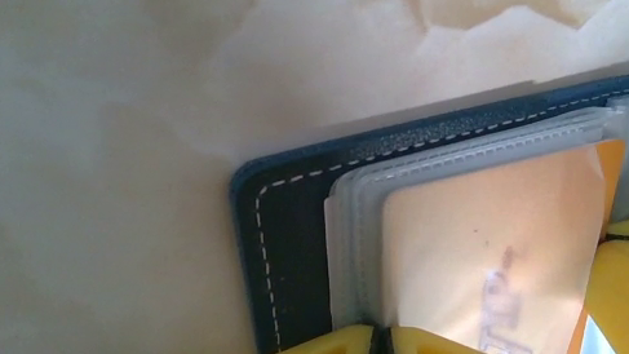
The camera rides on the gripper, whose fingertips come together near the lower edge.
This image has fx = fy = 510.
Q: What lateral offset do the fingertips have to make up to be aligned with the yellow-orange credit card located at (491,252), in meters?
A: right: 0.021 m
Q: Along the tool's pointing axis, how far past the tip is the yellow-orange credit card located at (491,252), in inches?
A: approximately 0.4 in
